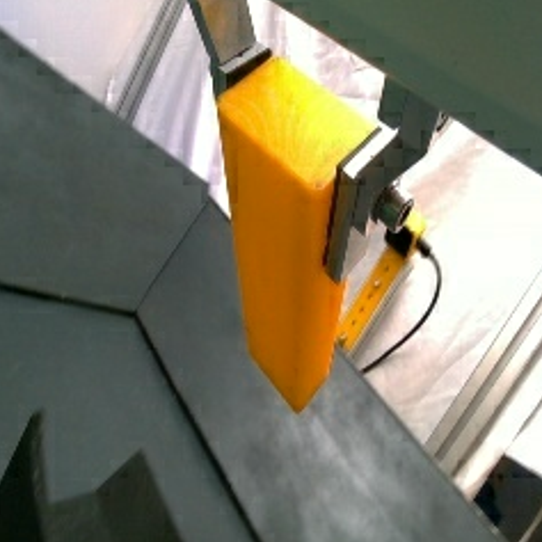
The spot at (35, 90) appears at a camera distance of 40.9 cm.
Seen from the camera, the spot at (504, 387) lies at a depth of 44.3 cm.
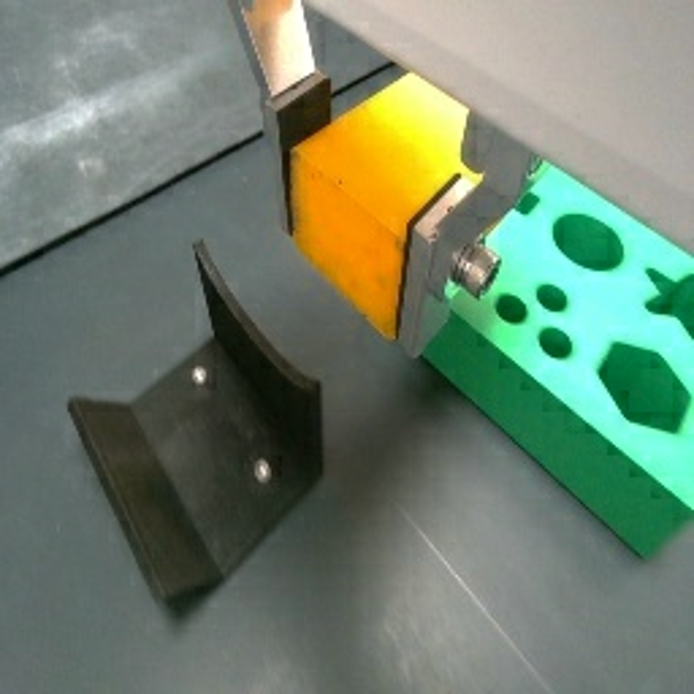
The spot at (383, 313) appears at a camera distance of 14.3 cm.
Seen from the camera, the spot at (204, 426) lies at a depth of 28.4 cm.
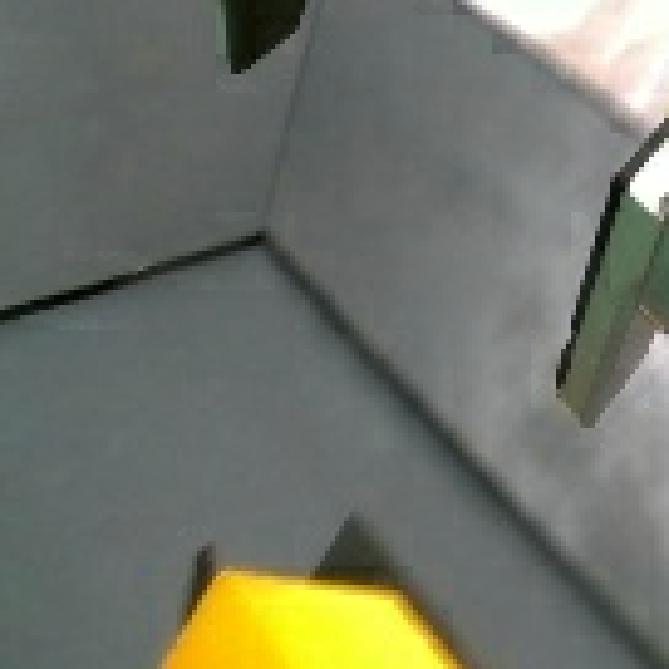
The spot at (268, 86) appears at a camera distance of 57.8 cm.
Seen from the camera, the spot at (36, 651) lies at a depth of 32.2 cm.
